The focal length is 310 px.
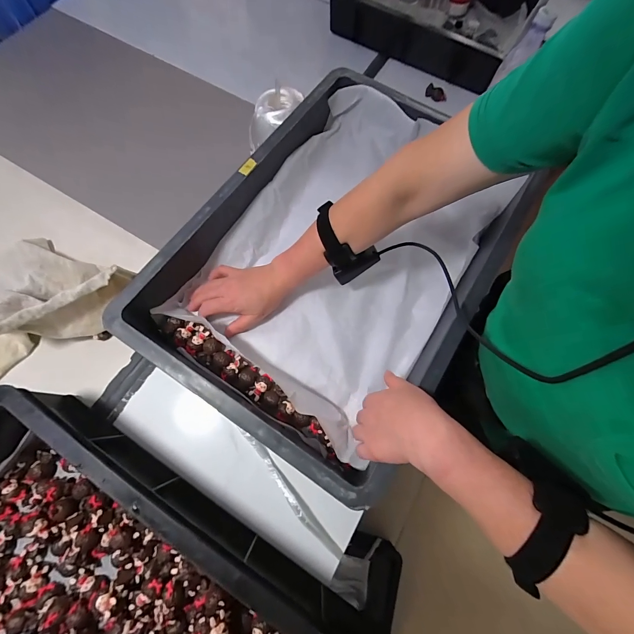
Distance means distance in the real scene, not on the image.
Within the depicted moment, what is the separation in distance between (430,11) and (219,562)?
1.176 m

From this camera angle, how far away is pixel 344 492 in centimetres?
33.7

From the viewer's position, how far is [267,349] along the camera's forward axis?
1.569ft

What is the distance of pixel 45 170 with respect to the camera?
3.441 ft

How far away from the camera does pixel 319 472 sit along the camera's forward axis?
34.1cm

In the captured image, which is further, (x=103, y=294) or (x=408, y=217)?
(x=103, y=294)

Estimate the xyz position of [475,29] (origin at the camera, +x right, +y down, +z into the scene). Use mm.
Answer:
(398, -722, 770)

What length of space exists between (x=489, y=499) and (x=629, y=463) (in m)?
0.097

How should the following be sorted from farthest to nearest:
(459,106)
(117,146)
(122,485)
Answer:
1. (117,146)
2. (459,106)
3. (122,485)

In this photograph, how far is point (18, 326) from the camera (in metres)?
0.418

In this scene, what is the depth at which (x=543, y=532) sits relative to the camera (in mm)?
227

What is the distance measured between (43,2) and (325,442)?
1320 millimetres

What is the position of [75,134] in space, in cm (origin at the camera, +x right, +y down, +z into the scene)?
(-79.2, -59.8, 100.6)

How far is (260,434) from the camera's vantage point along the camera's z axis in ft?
1.166

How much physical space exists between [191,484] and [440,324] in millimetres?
428

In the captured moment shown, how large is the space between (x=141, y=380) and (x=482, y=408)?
515mm

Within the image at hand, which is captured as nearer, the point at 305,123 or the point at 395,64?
the point at 305,123

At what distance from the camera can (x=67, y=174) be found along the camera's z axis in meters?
1.089

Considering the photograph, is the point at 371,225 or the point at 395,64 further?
the point at 395,64

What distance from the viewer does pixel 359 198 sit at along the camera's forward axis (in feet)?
1.165

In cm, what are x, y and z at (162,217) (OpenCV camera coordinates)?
(-69.8, -45.1, 138.9)

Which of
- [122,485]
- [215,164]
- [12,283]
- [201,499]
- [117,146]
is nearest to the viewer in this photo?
[122,485]

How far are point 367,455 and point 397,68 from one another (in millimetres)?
868
